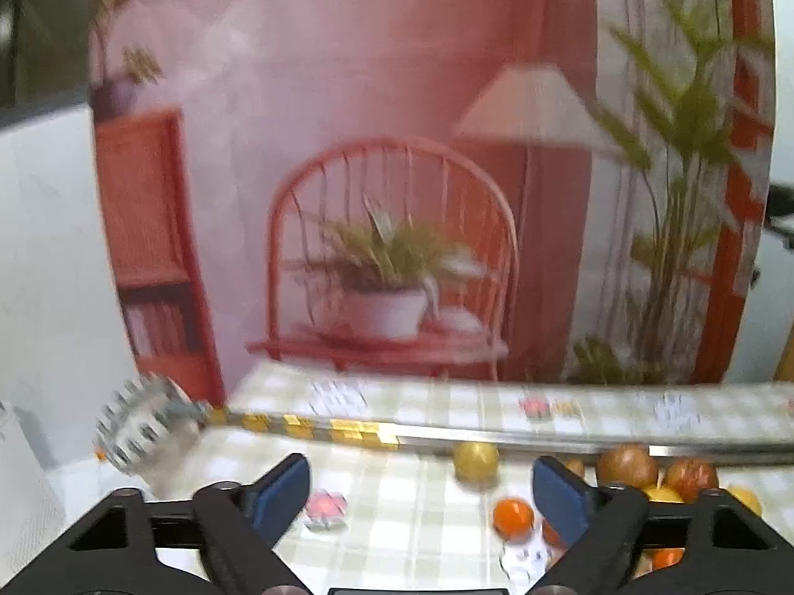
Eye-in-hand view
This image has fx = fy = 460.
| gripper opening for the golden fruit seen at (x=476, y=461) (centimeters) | 4 |
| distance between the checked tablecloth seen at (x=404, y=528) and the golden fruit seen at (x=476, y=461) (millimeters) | 94 |
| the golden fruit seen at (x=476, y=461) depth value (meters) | 0.43 |
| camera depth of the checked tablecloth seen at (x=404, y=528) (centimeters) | 40 |
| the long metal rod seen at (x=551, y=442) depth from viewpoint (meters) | 0.46 |
